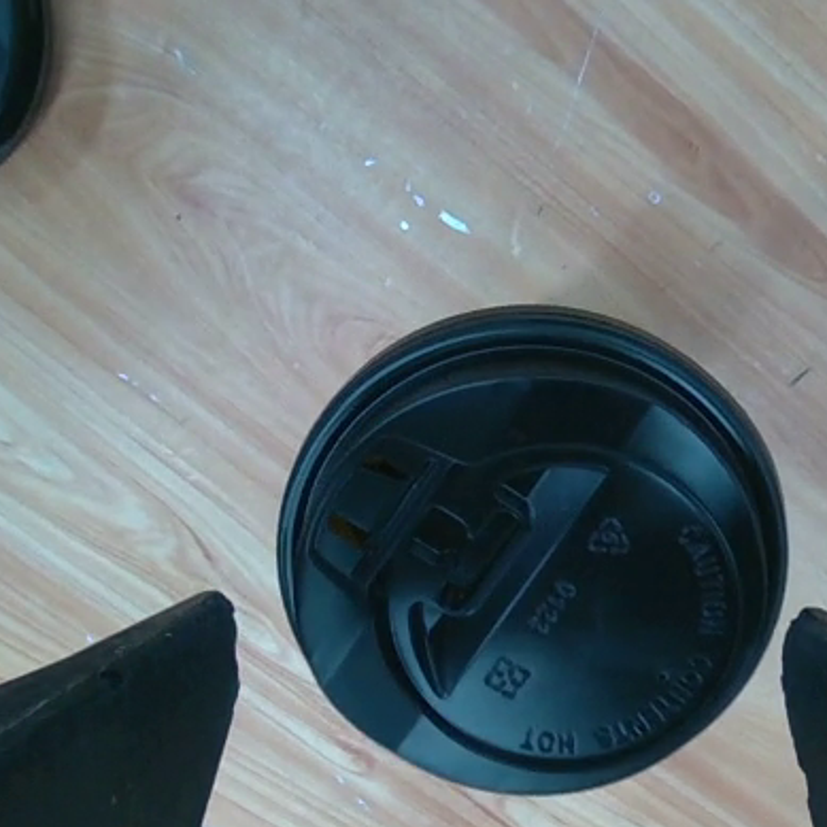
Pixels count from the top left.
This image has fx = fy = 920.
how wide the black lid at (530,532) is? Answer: 0.084 m.
